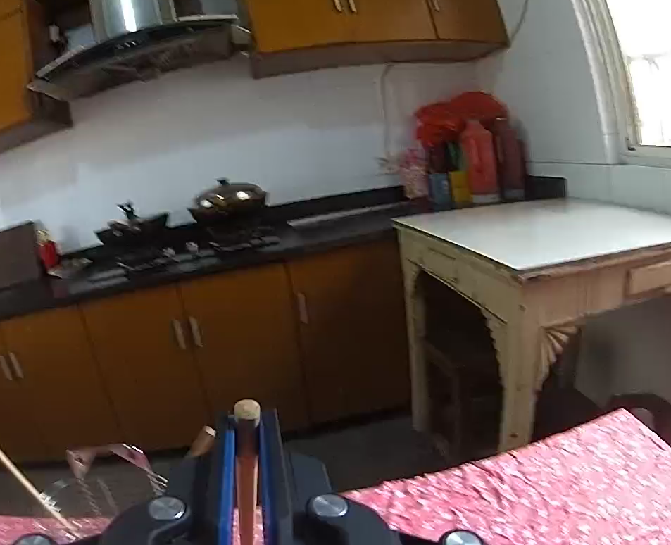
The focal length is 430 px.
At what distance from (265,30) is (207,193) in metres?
0.675

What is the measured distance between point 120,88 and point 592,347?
232.9 cm

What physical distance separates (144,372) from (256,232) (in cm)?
69.4

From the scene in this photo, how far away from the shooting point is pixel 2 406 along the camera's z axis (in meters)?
1.318

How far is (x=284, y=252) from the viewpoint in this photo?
1424 millimetres

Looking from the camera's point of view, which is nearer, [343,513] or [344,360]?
[343,513]

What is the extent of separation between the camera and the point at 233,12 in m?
1.717

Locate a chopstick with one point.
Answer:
[246, 535]

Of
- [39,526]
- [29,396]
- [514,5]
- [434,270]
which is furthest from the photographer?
[514,5]

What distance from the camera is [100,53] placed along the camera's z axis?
1269mm

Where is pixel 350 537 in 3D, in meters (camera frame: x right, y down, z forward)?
(0.005, 0.044, 0.064)

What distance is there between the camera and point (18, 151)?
163.4cm

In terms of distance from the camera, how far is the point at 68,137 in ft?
5.515

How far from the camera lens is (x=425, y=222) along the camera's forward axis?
1.307m

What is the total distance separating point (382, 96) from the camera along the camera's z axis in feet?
6.353

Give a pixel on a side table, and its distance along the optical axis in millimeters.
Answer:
(558, 239), 873 millimeters

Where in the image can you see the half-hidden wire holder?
(99, 485)

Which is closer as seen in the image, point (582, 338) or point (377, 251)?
point (377, 251)

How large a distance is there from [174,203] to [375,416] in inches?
50.14

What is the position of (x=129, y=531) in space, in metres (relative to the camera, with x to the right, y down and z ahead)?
(-0.034, 0.045, 0.059)
